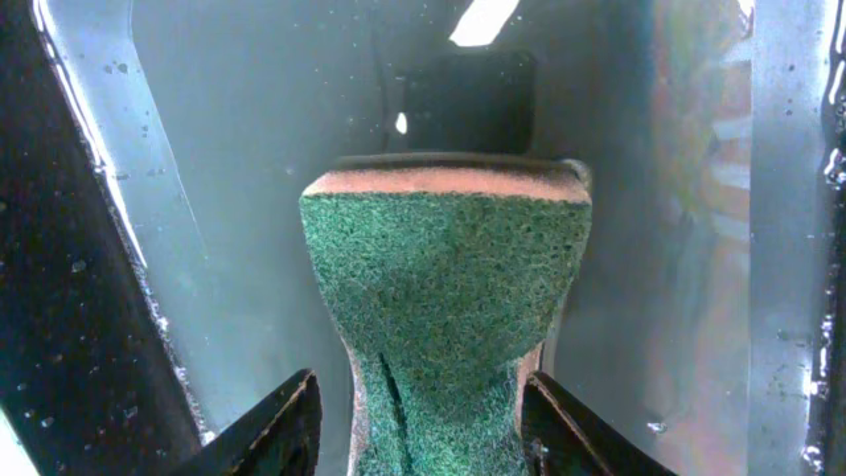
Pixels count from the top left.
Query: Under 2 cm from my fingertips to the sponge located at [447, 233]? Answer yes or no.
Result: no
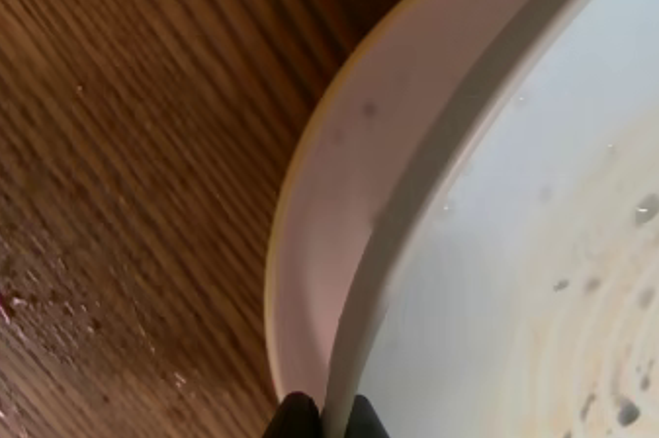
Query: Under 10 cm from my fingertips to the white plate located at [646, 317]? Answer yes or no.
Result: yes
